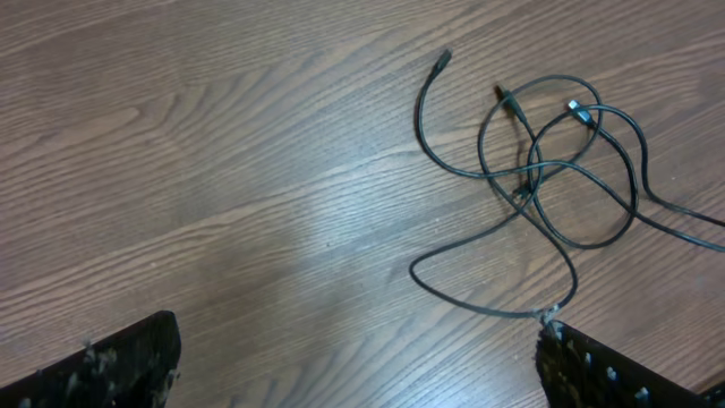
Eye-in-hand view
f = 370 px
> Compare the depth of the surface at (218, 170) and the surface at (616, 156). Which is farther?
Between the surface at (218, 170) and the surface at (616, 156), the one lying at greater depth is the surface at (616, 156).
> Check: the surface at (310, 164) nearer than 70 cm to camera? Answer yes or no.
yes
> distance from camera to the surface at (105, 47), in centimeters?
The depth of the surface at (105, 47) is 34.6 cm.
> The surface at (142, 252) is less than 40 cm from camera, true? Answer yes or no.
yes
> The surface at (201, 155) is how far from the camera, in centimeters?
The distance between the lens and the surface at (201, 155) is 34.9 cm.
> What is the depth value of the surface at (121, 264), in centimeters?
Looking through the camera, the surface at (121, 264) is about 33.2 cm away.
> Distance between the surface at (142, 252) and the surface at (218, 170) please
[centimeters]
A straight line from the surface at (142, 252) to the surface at (218, 170) would be 10.1 cm long.
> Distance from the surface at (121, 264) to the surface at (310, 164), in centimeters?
The distance from the surface at (310, 164) to the surface at (121, 264) is 19.5 cm.
